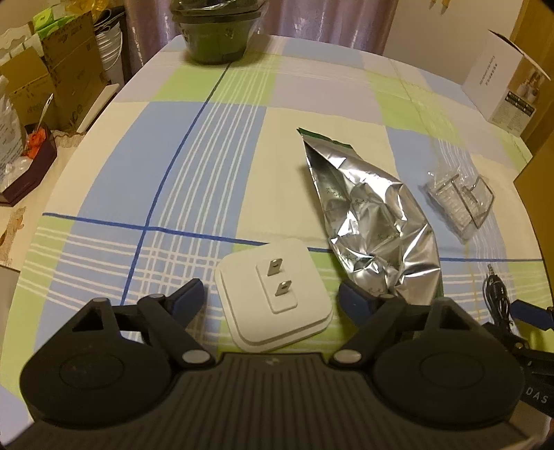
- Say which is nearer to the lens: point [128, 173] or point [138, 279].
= point [138, 279]
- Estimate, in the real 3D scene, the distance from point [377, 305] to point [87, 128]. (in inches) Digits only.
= 42.6
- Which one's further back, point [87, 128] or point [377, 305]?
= point [87, 128]
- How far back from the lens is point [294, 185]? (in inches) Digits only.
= 8.7
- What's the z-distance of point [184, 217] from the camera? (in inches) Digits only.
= 7.7
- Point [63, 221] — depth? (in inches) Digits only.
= 7.1
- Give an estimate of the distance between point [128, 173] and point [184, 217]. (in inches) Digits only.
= 3.1
